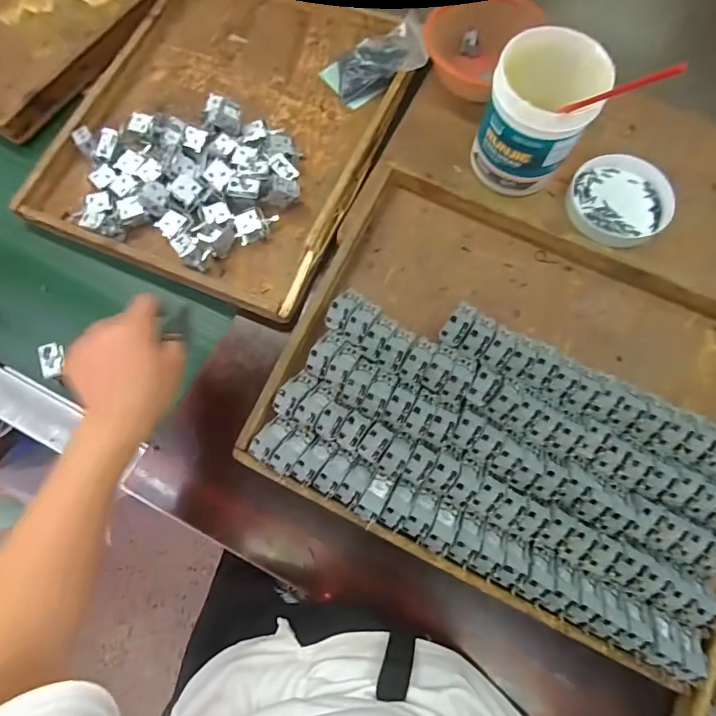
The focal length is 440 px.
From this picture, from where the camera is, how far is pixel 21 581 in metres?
0.29

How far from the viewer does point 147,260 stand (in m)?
0.55

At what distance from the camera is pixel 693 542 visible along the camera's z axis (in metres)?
0.41

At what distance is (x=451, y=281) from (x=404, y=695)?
0.41m

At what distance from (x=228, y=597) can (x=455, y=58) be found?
2.508 feet

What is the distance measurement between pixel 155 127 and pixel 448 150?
39.2 centimetres

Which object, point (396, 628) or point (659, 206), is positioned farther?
point (659, 206)

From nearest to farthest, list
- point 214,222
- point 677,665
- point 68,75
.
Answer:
1. point 677,665
2. point 214,222
3. point 68,75

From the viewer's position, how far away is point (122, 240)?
566 mm

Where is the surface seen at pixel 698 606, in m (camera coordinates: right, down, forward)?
(0.311, 0.226, 0.399)

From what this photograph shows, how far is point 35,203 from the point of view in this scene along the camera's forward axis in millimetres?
576

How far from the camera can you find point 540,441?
44.9 cm

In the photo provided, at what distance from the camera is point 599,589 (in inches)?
17.00

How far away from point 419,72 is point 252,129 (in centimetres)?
25.1

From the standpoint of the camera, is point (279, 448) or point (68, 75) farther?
point (68, 75)

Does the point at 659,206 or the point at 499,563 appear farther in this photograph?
the point at 659,206

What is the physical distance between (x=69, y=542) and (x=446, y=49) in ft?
2.37

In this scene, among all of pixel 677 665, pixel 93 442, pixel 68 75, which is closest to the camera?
pixel 93 442

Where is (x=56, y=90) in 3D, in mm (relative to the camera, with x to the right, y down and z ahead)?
(-419, -372, 610)

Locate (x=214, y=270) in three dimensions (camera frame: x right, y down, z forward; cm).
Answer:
(-18.4, -11.2, 56.2)

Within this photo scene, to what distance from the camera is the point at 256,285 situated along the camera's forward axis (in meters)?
0.55

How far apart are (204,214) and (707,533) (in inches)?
25.56

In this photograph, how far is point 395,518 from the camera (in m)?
0.43
